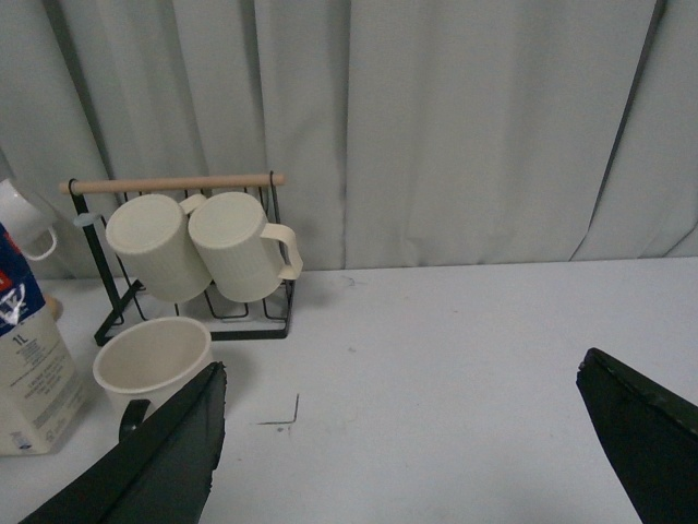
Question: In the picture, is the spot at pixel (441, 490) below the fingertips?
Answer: yes

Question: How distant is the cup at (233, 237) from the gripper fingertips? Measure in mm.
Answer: 333mm

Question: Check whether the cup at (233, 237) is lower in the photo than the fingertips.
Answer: no

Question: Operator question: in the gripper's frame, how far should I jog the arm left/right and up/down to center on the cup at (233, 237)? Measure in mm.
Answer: left by 117mm / down by 110mm

